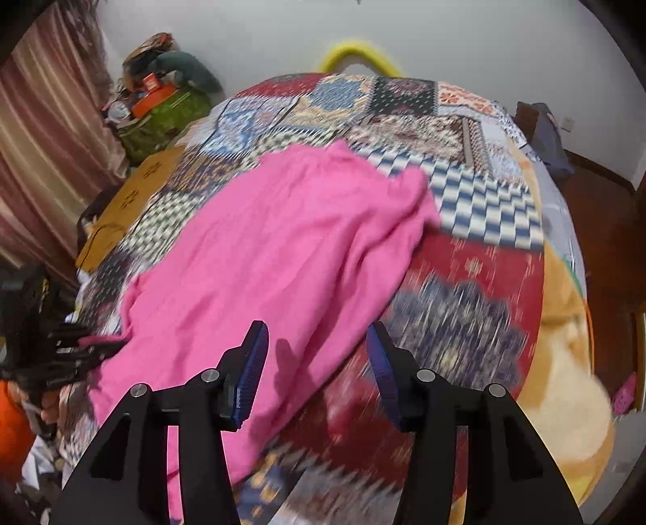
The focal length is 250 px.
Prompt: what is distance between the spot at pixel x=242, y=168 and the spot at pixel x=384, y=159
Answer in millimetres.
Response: approximately 284 mm

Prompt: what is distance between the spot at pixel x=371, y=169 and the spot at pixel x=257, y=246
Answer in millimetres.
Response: approximately 135 mm

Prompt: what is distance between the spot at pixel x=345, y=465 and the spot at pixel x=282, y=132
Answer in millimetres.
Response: approximately 523 mm

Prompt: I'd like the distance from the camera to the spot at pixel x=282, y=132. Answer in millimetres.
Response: approximately 445 mm

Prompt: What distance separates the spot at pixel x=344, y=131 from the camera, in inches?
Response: approximately 13.2 in

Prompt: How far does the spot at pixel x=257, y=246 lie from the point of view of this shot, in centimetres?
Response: approximately 20.7 cm

